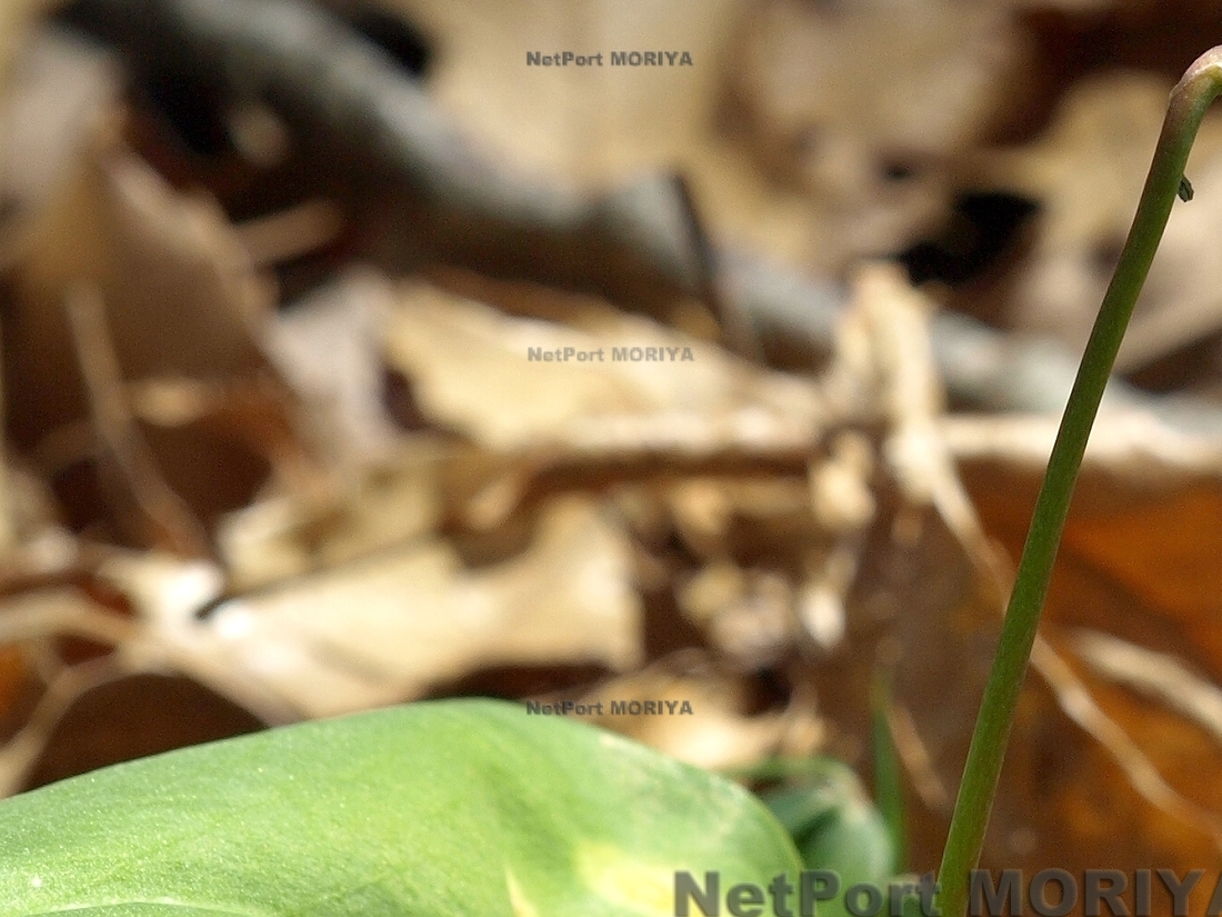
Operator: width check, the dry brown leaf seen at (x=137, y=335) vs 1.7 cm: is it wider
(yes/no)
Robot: yes
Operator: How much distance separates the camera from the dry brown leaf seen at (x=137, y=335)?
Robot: 29.8 cm
